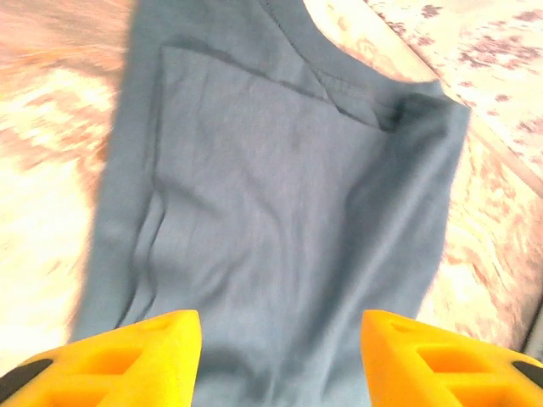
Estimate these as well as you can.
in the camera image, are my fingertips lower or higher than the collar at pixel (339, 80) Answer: lower
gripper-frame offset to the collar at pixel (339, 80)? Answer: 3.6 cm to the right, 5.2 cm up, 14.4 cm forward
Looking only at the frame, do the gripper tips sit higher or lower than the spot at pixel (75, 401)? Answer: higher
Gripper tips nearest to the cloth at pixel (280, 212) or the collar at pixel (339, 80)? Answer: the cloth
